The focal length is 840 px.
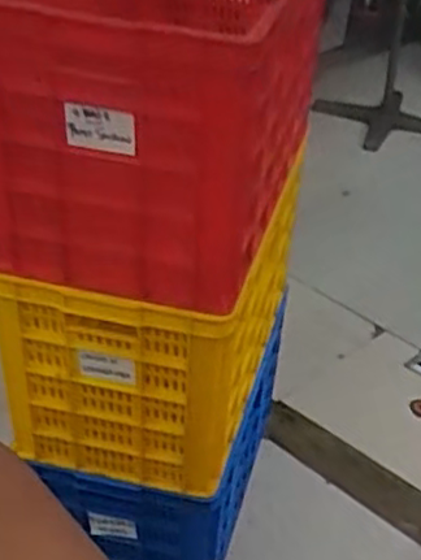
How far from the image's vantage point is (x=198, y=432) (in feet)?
4.082

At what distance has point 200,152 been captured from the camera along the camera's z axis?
100.5 cm

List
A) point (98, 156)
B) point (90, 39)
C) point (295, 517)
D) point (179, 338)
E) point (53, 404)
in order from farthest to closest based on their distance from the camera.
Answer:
point (295, 517) > point (53, 404) > point (179, 338) > point (98, 156) > point (90, 39)

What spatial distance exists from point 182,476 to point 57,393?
0.770 feet

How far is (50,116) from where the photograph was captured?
0.981 meters

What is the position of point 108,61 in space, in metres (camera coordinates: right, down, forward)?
(-0.103, -0.220, 0.893)

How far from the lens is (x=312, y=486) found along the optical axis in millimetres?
1839

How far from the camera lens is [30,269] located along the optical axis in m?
1.126

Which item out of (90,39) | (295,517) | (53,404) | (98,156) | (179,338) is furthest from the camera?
(295,517)

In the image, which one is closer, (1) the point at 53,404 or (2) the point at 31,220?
(2) the point at 31,220

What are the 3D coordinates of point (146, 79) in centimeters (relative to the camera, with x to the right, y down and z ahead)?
(-6.7, -20.9, 92.0)

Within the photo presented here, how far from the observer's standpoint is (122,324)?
3.702 ft

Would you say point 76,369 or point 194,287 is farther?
point 76,369

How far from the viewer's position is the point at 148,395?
120.8 cm

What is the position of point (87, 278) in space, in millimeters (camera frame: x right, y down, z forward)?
(-156, 0, 1089)

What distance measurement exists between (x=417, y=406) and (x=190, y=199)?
130.5 cm

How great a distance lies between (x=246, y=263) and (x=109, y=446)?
0.379m

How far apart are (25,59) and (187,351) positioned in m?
0.428

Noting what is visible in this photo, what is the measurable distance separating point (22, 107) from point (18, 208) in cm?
12.8

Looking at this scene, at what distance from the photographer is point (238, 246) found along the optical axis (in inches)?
43.18

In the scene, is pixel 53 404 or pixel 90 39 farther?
pixel 53 404

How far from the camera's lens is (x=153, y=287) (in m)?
1.085

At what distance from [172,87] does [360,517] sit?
1.182 m
